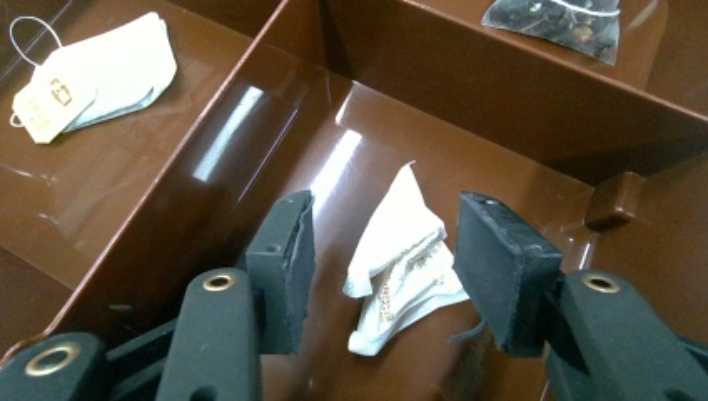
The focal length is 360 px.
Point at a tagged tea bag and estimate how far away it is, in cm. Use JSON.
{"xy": [107, 71], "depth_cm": 14.6}
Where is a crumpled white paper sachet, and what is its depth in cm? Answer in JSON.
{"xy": [401, 258], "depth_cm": 10.6}
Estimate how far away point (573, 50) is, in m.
0.15
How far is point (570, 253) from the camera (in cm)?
12.9
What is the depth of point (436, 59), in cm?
11.7
